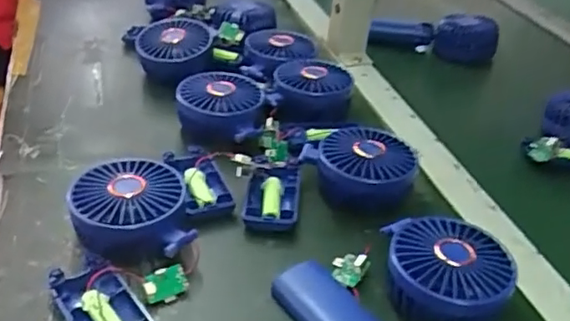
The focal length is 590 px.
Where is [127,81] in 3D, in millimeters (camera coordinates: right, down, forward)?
(-184, -92, 688)

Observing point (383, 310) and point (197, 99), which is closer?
point (383, 310)

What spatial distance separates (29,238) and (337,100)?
0.324 meters

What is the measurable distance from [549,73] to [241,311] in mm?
577

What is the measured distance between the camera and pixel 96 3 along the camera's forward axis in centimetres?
86.6

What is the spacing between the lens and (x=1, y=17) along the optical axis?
35.96 inches

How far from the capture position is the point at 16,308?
40.1 centimetres

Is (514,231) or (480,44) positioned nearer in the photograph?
(514,231)

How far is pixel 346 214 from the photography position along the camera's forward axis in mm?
515

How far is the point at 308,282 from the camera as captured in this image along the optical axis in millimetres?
429

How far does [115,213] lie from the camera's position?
1.449ft

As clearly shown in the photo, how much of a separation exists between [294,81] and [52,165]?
256 mm

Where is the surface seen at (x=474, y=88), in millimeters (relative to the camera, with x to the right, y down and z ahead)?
(267, -102, 836)

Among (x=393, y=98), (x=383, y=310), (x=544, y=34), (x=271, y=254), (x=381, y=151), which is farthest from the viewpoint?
(x=544, y=34)

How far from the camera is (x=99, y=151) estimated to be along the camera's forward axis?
569 millimetres

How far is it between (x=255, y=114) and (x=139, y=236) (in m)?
0.209

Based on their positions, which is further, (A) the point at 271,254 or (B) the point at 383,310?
(A) the point at 271,254

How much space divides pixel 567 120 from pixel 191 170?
41.6 cm

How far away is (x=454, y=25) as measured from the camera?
0.823m

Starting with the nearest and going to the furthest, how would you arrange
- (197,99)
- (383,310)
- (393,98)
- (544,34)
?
(383,310) → (197,99) → (393,98) → (544,34)

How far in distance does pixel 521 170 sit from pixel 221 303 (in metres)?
0.386

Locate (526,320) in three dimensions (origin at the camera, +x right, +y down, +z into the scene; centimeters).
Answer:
(17.0, 11.3, 41.4)

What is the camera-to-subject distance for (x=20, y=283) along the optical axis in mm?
423
